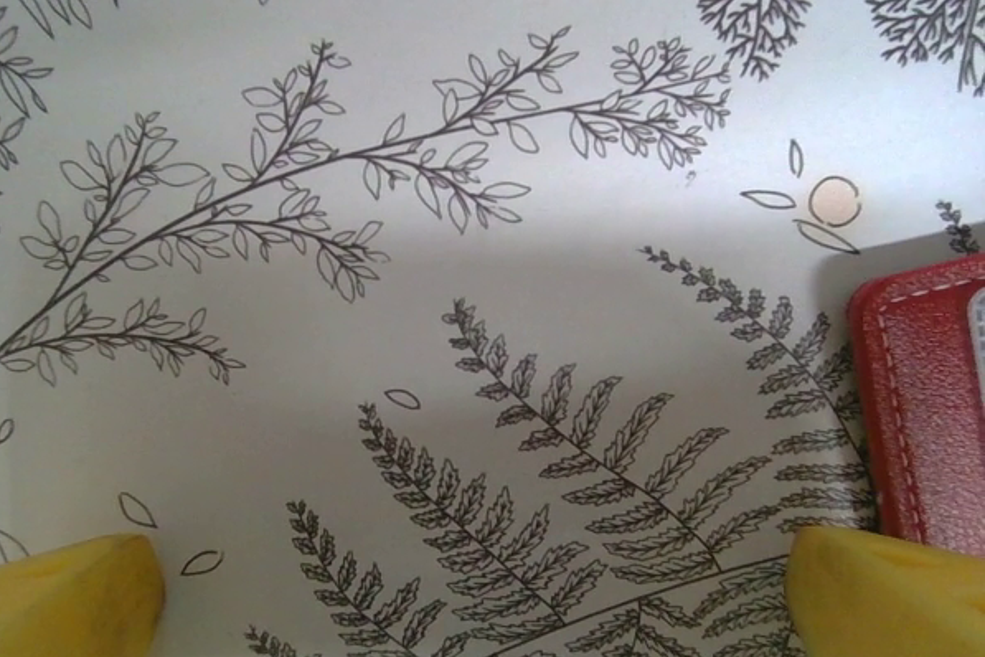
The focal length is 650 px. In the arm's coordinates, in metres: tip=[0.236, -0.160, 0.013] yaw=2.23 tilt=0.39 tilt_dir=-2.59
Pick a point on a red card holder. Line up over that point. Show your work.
Red card holder: pixel (913, 324)
Going straight down, the gripper lands at: (474, 554)
Offset right in the picture ≈ 0.061 m
Offset up in the picture ≈ 0.033 m
Picture right, in the arm's axes = (cos(yaw), sin(yaw)) = (cos(2.23), sin(2.23)) = (-0.612, 0.790)
Picture up, in the arm's axes = (-sin(yaw), cos(yaw)) = (-0.790, -0.612)
Move = offset right × picture right + offset up × picture up = 0.061 × (-0.612, 0.790) + 0.033 × (-0.790, -0.612) = (-0.063, 0.028) m
New position = tip + move = (0.236, -0.160) + (-0.063, 0.028) = (0.173, -0.132) m
Length of the move = √((-0.063)² + 0.028²) = 0.069 m
Lined up to begin with (within 0.02 m)? 0.069 ≥ 0.02, so no
